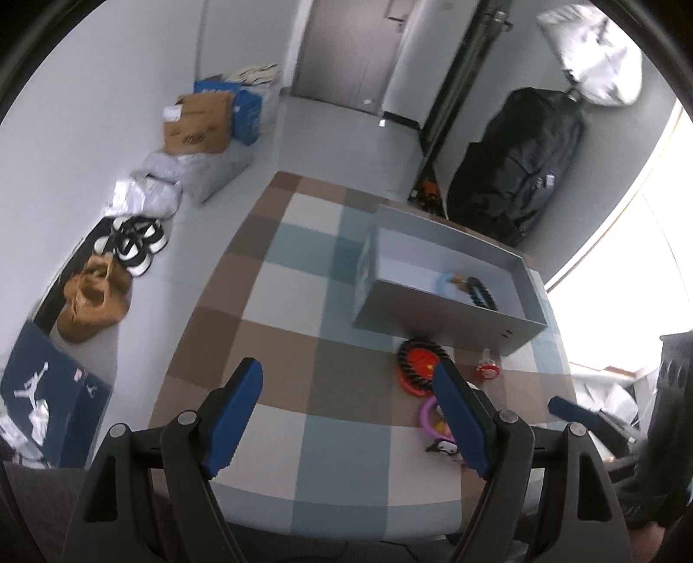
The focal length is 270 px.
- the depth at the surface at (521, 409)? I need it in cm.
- 21.0 centimeters
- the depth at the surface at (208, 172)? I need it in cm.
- 81.3 centimeters
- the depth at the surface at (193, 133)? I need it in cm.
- 75.1 centimeters
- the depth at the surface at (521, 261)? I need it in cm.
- 25.5 centimeters
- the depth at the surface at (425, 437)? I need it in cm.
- 17.9 centimeters
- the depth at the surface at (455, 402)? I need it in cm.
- 8.5 centimeters
